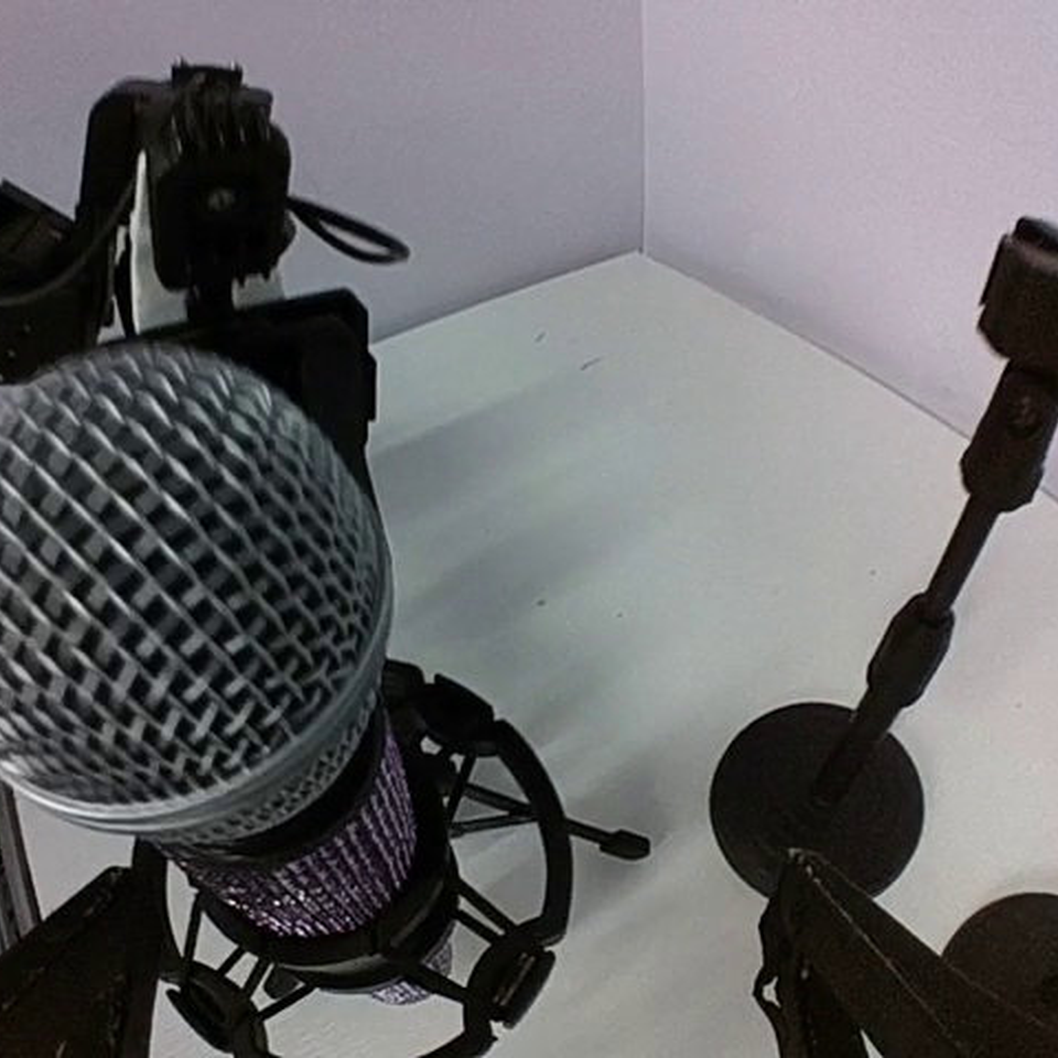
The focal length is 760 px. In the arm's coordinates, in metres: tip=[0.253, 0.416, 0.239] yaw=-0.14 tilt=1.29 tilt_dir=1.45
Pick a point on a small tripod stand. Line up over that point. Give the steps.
Small tripod stand: pixel (818, 776)
Spot straight below the gripper: (495, 1021)
Error right in the picture ≈ 0.150 m
Error up in the picture ≈ 0.118 m
Picture right, in the arm's axes = (cos(yaw), sin(yaw)) = (cos(-0.14), sin(-0.14)) = (0.990, -0.140)
Picture up, in the arm's axes = (-sin(yaw), cos(yaw)) = (0.140, 0.990)
Move = error right * picture right + error up * picture up = 0.150 * (0.990, -0.140) + 0.118 * (0.140, 0.990) = (0.165, 0.096) m
New position = tip + move = (0.253, 0.416) + (0.165, 0.096) = (0.418, 0.512) m
Length of the move = sqrt(0.165^2 + 0.096^2) = 0.191 m
Already lined up (within 0.02 m)? 0.191 >= 0.02, so no
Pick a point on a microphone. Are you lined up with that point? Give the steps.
Microphone: pixel (157, 596)
Spot straight below the gripper: (495, 1021)
Error right in the picture ≈ -0.020 m
Error up in the picture ≈ 0.009 m
Picture right, in the arm's axes = (cos(yaw), sin(yaw)) = (cos(-0.14), sin(-0.14)) = (0.990, -0.140)
Picture up, in the arm's axes = (-sin(yaw), cos(yaw)) = (0.140, 0.990)
Move = error right * picture right + error up * picture up = -0.020 * (0.990, -0.140) + 0.009 * (0.140, 0.990) = (-0.019, 0.012) m
New position = tip + move = (0.253, 0.416) + (-0.019, 0.012) = (0.234, 0.428) m
Length of the move = sqrt((-0.019)^2 + 0.012^2) = 0.022 m
Lined up (within 0.02 m)? 0.022 >= 0.02, so no
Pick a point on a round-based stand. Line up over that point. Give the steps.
Round-based stand: pixel (765, 814)
Spot straight below the gripper: (495, 1021)
Error right in the picture ≈ 0.123 m
Error up in the picture ≈ 0.108 m
Picture right, in the arm's axes = (cos(yaw), sin(yaw)) = (cos(-0.14), sin(-0.14)) = (0.990, -0.140)
Picture up, in the arm's axes = (-sin(yaw), cos(yaw)) = (0.140, 0.990)
Move = error right * picture right + error up * picture up = 0.123 * (0.990, -0.140) + 0.108 * (0.140, 0.990) = (0.137, 0.090) m
New position = tip + move = (0.253, 0.416) + (0.137, 0.090) = (0.390, 0.506) m
Length of the move = sqrt(0.137^2 + 0.090^2) = 0.164 m
Already lined up (within 0.02 m)? 0.164 >= 0.02, so no
